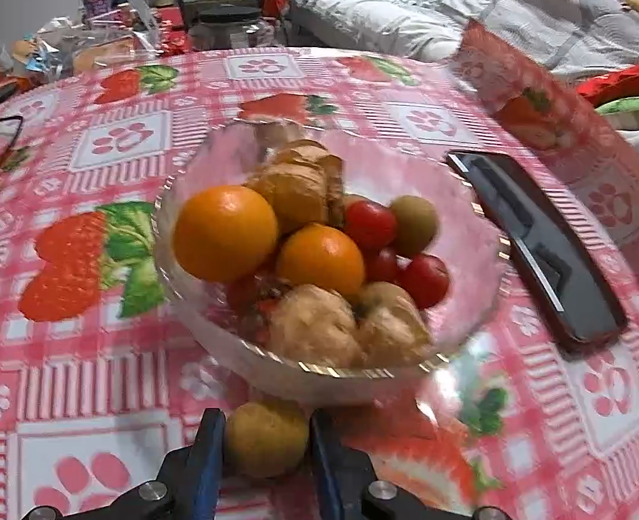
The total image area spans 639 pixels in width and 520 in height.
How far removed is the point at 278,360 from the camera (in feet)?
0.28

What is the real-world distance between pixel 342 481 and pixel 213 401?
6.3 cm

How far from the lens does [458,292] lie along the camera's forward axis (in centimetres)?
14.0

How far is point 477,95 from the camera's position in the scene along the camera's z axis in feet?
1.21

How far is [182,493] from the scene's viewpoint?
0.07 meters

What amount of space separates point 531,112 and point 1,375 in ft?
1.54

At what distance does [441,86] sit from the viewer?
0.38 metres

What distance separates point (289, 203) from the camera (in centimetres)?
13.3

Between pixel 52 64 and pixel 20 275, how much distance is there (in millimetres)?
659

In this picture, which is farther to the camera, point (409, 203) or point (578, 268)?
point (578, 268)

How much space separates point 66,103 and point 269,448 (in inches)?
14.62

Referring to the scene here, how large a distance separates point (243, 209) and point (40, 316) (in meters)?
0.11

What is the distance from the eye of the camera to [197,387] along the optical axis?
0.12 meters

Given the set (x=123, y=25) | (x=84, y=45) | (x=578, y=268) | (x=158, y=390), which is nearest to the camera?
(x=158, y=390)

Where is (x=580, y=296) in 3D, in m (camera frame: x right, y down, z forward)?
(0.152, 0.013, 0.176)

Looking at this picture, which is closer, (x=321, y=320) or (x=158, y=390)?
(x=321, y=320)

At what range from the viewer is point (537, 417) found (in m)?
0.13

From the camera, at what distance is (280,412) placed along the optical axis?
102 mm

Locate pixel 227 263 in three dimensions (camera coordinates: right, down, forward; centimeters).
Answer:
(-2.8, 0.1, 11.3)

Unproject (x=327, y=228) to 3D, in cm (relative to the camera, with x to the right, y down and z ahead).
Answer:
(0.3, -1.1, 13.4)

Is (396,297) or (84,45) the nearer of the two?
(396,297)

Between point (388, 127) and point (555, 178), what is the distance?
6.18 inches

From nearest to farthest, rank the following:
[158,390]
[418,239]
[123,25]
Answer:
[158,390]
[418,239]
[123,25]
